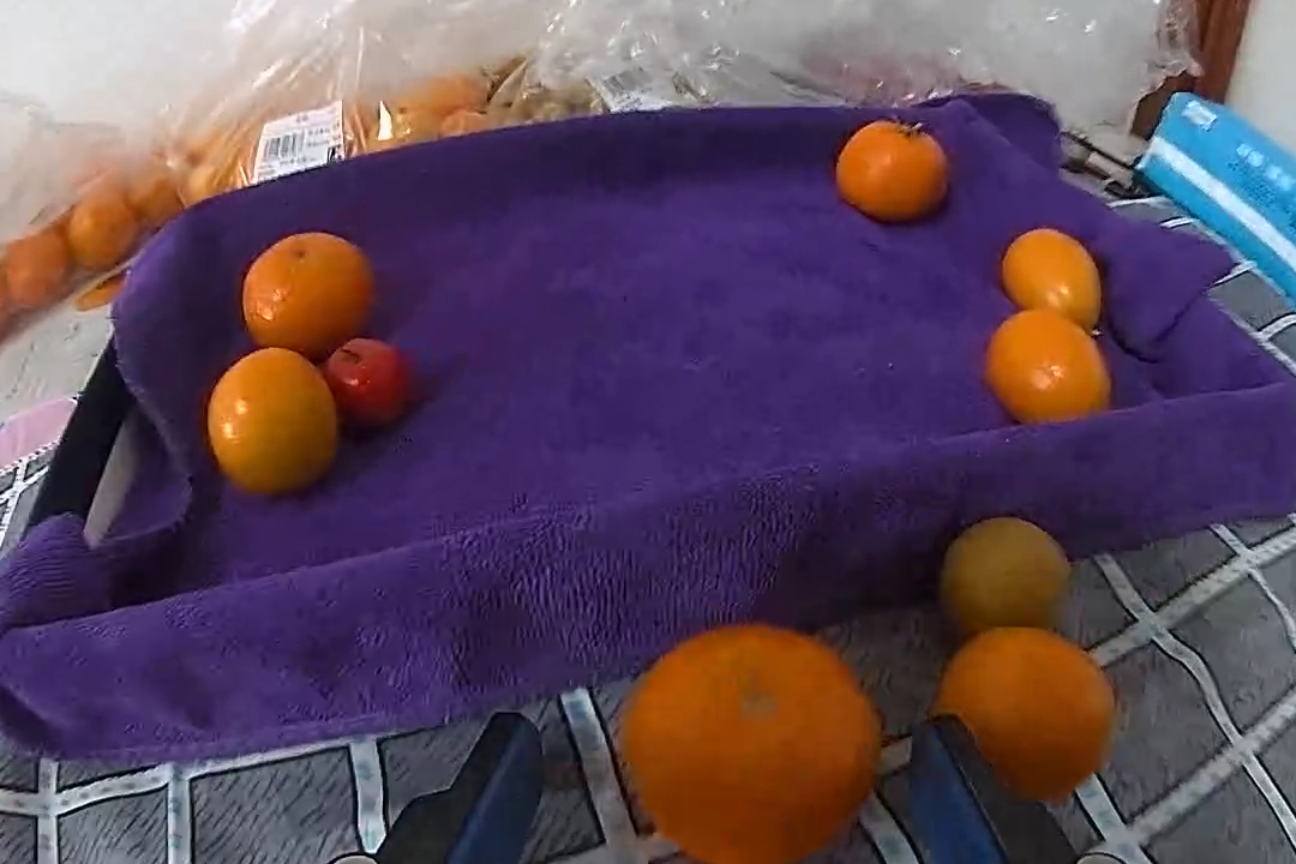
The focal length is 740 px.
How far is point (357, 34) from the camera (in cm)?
25.3
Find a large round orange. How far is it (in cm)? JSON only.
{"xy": [749, 737], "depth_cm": 10.2}
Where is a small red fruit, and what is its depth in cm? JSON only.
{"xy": [369, 379], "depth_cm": 16.2}
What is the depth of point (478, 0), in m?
0.27
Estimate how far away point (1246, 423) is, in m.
0.15
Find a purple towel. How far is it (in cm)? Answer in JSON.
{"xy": [709, 396], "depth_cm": 18.6}
